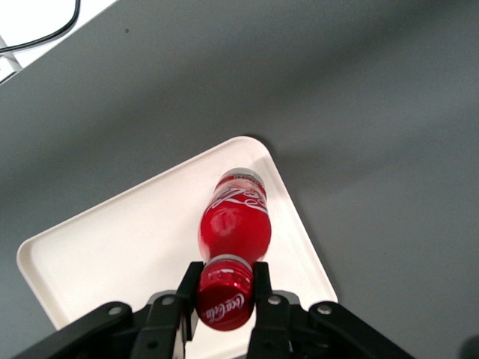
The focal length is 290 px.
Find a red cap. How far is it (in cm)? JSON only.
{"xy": [223, 300], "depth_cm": 12.1}
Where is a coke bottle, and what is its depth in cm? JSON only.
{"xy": [233, 225], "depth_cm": 16.8}
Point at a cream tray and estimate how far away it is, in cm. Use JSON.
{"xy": [120, 255], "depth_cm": 37.7}
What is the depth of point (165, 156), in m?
0.350
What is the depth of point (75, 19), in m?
0.339
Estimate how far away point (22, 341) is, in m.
0.413
